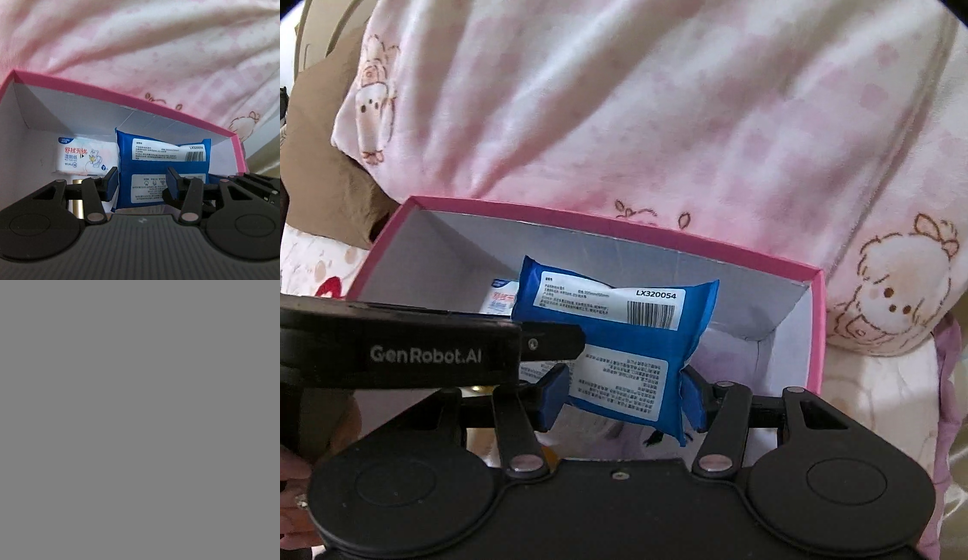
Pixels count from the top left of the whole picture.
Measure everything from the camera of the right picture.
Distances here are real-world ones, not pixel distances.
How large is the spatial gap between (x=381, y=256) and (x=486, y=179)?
3.68 inches

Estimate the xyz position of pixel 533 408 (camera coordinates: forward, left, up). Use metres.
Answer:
(0.087, 0.025, -0.033)

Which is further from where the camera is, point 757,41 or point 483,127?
point 483,127

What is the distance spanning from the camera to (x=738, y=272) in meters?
0.146

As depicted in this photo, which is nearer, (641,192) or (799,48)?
(799,48)

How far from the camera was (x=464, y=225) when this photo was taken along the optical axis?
19.8cm

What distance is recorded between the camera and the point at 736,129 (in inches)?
5.52

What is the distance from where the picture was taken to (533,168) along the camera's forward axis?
0.641 ft

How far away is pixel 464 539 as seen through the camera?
34 mm

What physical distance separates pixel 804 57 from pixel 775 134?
4.5 cm

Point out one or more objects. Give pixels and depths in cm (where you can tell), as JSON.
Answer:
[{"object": "large pink-and-white pillow", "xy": [668, 121], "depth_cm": 15.0}, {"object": "brown cushion", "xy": [315, 142]}]

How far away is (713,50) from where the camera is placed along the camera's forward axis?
116mm

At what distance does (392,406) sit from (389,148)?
0.204m

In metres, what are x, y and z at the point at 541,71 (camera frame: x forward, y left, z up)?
(0.145, 0.044, 0.127)

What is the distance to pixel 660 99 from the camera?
14.3 centimetres

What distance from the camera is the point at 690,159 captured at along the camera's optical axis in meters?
0.161

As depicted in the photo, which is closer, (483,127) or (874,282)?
(874,282)

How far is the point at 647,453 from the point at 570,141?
190 mm
